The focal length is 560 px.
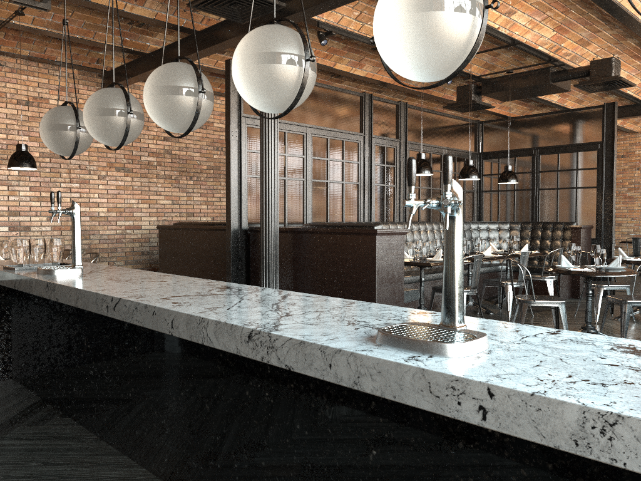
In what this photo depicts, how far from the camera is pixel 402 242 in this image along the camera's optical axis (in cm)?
545

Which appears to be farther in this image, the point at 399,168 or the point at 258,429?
the point at 399,168

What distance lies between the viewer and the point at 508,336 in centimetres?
167

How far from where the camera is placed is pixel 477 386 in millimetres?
1217

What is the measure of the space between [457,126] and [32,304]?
7.85 metres

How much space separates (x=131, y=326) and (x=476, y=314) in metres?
5.42

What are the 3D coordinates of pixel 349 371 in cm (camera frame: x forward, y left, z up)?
(149, -8, -35)

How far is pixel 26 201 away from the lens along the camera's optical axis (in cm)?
805

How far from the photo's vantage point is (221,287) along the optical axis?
2867 millimetres

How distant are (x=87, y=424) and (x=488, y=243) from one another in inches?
299

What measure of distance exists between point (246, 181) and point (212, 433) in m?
4.59

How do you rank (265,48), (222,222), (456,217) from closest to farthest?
(456,217) → (265,48) → (222,222)

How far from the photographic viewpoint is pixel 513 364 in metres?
1.35

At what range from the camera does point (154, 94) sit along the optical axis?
259cm

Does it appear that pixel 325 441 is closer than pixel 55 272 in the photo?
Yes

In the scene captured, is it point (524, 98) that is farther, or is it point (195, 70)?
point (524, 98)

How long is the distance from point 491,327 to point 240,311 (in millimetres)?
915

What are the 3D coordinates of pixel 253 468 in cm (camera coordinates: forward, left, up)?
(214, 26, -88)

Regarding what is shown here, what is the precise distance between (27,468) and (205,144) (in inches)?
311

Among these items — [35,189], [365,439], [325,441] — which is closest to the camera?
[365,439]

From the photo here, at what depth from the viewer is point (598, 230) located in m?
8.94

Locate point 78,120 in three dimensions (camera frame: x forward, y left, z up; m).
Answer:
(3.63, 1.58, 0.78)

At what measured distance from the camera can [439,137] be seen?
949cm
